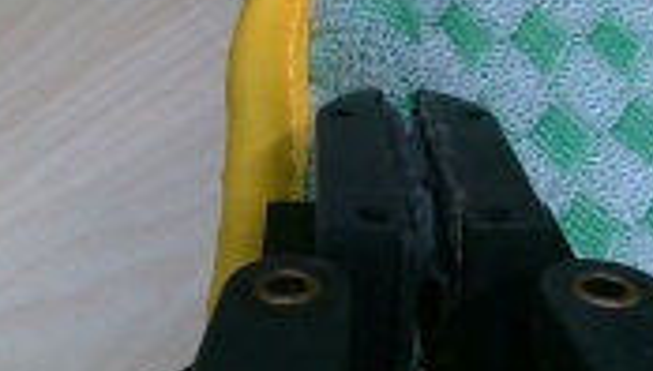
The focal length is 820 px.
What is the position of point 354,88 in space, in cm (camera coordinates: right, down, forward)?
(0.5, -1.6, 13.3)

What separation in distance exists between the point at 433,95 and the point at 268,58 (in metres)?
0.030

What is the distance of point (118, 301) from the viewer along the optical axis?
0.856ft

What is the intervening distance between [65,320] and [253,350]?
0.208 metres

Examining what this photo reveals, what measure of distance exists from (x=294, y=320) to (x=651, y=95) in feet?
0.338

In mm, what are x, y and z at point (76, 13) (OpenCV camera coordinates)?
(-93, -65, 301)

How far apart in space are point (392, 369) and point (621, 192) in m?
0.069

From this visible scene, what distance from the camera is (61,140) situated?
0.924 feet

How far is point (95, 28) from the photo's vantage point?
0.298 metres

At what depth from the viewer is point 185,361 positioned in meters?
0.254

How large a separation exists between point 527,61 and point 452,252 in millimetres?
71

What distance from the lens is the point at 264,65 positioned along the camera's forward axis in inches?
5.37

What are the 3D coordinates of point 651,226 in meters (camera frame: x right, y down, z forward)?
(0.053, 0.007, 0.133)

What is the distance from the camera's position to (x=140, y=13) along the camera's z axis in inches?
11.84

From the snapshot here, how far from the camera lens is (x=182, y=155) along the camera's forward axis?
0.279m

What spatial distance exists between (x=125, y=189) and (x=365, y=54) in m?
0.158

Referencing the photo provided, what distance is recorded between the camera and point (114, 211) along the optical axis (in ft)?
0.893

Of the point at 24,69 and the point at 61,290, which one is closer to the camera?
the point at 61,290

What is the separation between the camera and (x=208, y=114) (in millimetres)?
285
